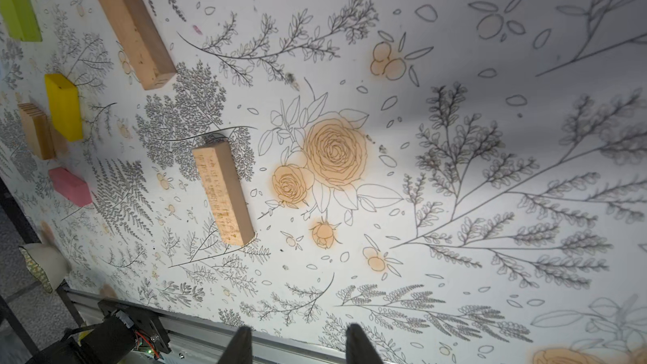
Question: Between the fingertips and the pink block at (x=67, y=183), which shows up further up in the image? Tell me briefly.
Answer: In the image, the pink block at (x=67, y=183) appears further up.

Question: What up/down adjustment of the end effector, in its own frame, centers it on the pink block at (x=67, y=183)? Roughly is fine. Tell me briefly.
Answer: You'd move 0.06 m down.

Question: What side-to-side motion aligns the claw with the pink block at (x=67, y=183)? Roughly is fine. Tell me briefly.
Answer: 0.29 m to the left.

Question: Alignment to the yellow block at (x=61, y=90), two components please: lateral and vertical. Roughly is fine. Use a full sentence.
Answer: Move the gripper 0.23 m to the left and 0.05 m up.

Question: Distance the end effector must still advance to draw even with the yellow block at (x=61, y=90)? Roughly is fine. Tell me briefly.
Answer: Still 0.21 m.

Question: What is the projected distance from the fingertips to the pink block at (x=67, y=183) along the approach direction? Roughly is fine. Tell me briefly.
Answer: About 0.24 m, forward only.

